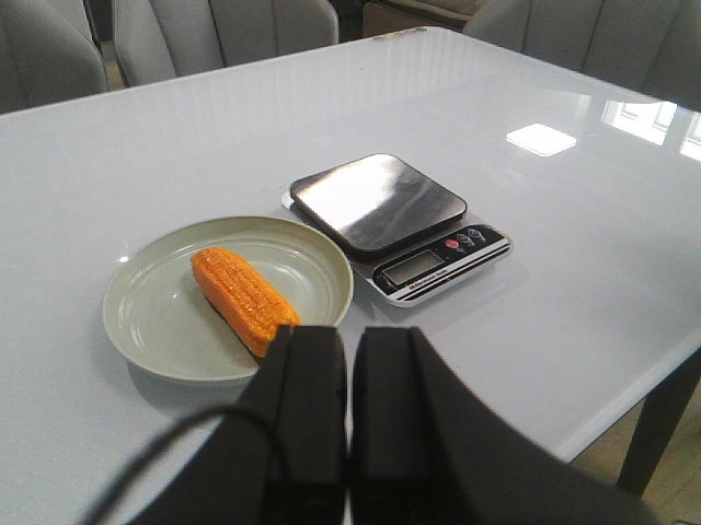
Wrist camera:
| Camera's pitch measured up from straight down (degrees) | 51 degrees |
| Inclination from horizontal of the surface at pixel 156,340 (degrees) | 10 degrees |
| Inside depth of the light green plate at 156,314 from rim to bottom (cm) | 2.2 centimeters |
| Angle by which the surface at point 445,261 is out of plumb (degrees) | 88 degrees |
